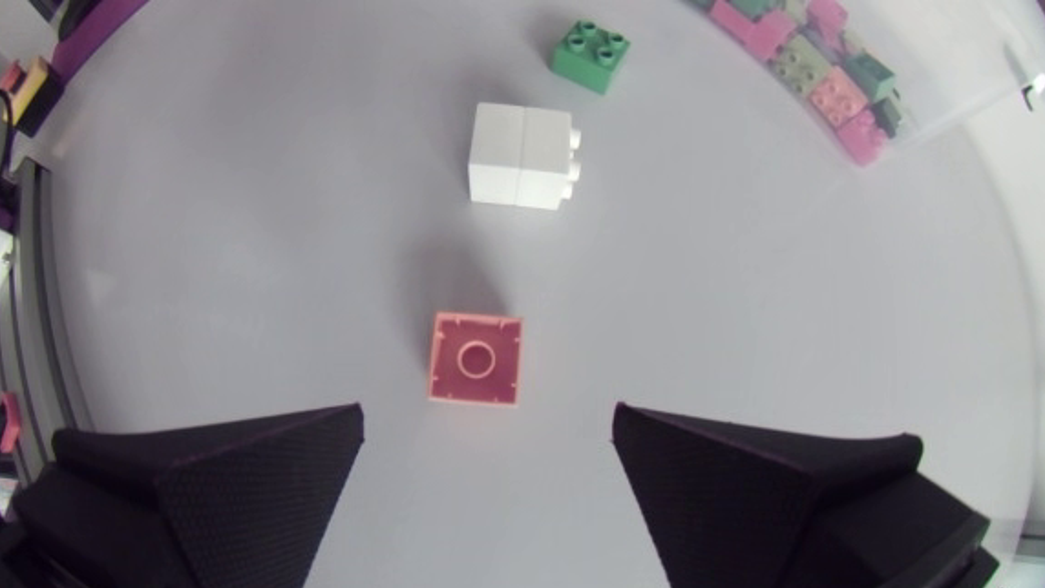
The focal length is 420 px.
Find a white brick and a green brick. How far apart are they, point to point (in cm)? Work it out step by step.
White brick: pixel (523, 156), depth ≈ 15.0 cm
Green brick: pixel (591, 52), depth ≈ 17.7 cm
Offset in the image plane ≈ 8.1 cm
Depth offset = 17.7 − 15.0 = 2.7 cm
Straight-line distance = √(offset in the image plane² + depth offset²) = √(8.1² + 2.7²) = 8.5 cm
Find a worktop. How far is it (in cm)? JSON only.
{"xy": [839, 329], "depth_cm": 16.9}
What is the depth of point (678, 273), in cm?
17.4
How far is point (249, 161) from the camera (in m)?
0.18
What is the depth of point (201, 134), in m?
0.19
